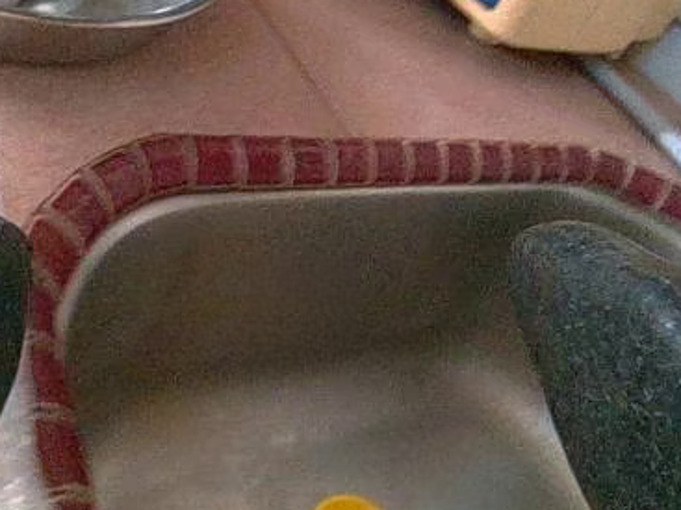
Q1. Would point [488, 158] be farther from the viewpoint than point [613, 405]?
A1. Yep.

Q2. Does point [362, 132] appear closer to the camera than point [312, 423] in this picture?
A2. Yep.

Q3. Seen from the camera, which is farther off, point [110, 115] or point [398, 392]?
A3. Point [398, 392].

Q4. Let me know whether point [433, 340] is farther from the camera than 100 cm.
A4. Nope.

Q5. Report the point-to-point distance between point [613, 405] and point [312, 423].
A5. 31.3 cm.

